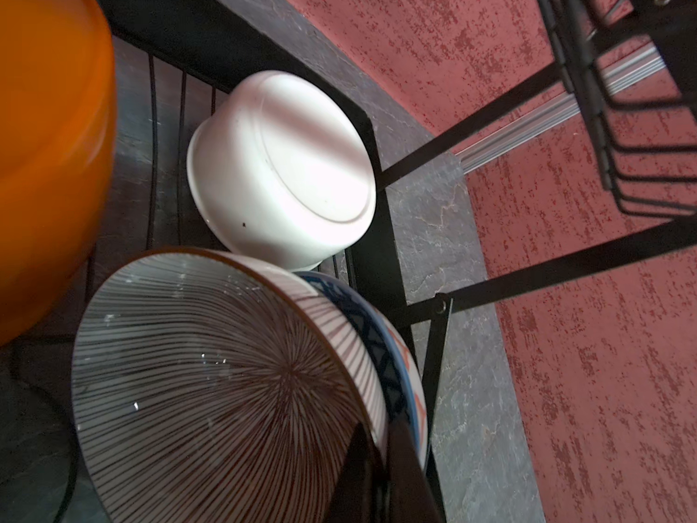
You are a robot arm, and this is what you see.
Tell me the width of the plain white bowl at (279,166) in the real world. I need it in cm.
10.7
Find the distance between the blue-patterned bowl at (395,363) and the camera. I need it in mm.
110
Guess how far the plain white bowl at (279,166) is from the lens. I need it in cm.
15.3
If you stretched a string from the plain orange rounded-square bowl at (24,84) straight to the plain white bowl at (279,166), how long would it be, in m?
0.091
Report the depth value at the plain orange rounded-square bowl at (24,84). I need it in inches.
2.7
